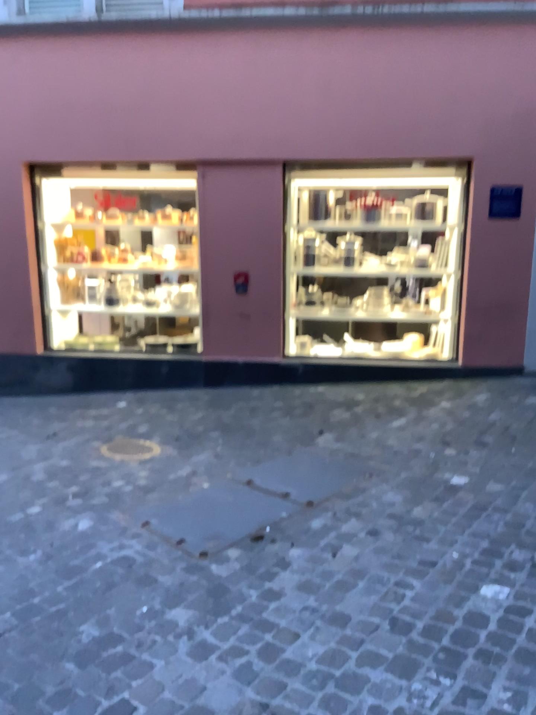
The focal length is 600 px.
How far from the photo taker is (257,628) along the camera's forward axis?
2094 mm

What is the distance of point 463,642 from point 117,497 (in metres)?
2.10

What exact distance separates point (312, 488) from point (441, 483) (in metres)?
0.71

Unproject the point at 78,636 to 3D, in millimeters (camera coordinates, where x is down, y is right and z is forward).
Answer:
(1009, -663, 2105)

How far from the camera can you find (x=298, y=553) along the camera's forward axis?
8.64 ft

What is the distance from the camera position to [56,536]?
2.93 meters

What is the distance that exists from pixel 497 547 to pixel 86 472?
2.51 m

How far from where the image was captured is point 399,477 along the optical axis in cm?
345

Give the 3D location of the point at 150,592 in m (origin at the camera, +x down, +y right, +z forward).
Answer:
(0.96, -0.46, 2.37)

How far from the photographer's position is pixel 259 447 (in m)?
4.22

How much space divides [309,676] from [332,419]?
3035mm

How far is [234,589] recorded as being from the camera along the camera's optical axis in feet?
7.76

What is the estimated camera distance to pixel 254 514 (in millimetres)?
3094

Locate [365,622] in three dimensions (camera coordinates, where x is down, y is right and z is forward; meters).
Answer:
(0.95, 0.34, 2.08)

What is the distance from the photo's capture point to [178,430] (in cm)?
477

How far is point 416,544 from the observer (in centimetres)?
263
